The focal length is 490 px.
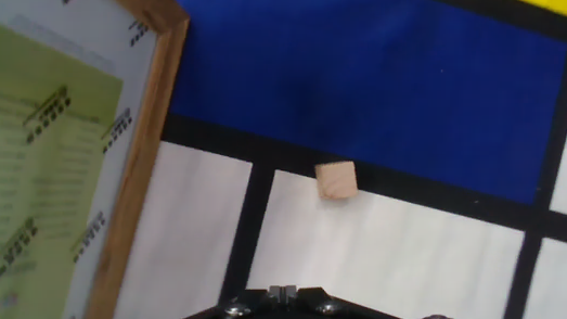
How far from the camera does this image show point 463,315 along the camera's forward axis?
45.6 cm

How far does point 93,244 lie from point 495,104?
371 mm

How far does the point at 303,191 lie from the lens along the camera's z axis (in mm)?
436

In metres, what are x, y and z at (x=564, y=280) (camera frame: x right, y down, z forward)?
(0.270, 0.116, 0.468)

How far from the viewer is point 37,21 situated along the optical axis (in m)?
0.26

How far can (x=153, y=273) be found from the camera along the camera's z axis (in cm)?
42.0

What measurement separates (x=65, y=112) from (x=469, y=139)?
343 mm

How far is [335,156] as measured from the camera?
439mm

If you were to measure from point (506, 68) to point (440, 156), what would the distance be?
10.5 cm

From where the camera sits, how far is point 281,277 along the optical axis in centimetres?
43.3

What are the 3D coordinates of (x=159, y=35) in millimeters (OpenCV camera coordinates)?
(-98, -98, 391)

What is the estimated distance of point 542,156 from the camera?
18.26 inches

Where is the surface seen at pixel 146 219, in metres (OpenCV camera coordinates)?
(-0.116, 0.051, 0.419)

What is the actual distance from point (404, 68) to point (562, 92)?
15.7 centimetres

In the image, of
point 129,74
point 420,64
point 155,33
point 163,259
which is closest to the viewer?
point 129,74

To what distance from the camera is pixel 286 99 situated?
1.421ft

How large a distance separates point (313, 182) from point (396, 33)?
156mm

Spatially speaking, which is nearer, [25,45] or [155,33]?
[25,45]

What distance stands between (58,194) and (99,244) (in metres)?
0.08

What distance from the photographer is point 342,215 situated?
17.35 inches

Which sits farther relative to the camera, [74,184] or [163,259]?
[163,259]

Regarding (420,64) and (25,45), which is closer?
(25,45)

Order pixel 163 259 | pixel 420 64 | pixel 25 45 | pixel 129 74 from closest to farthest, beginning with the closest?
pixel 25 45 → pixel 129 74 → pixel 163 259 → pixel 420 64
